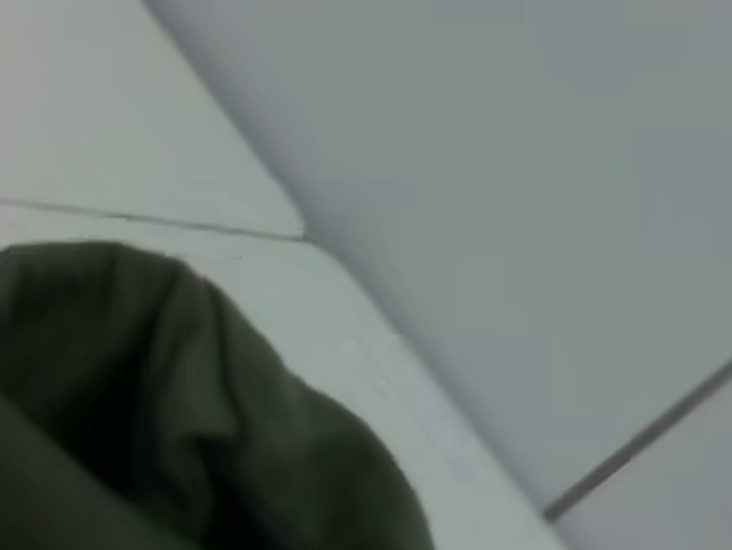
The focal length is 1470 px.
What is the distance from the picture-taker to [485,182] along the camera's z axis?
722mm

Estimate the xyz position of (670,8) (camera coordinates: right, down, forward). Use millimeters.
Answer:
(138, -122, 685)

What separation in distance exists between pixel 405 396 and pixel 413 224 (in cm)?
9.9

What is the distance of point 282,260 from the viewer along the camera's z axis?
27.02 inches

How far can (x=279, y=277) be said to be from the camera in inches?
26.34

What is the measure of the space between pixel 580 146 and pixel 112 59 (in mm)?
226

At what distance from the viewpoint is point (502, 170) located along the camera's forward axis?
718mm

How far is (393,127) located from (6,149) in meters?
0.24

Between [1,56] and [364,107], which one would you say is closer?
[1,56]

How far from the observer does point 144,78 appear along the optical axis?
716mm

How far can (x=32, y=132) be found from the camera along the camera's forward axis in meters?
0.58

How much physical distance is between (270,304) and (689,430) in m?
0.20

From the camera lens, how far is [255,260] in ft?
2.17

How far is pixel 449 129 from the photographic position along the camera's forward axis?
0.73 m

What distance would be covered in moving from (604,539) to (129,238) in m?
0.28

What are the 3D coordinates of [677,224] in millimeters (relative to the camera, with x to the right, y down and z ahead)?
(142, -23, 684)

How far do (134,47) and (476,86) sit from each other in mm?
172

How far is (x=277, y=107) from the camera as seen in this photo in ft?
2.52

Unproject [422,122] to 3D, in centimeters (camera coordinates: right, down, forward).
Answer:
(2.8, -7.6, 73.6)
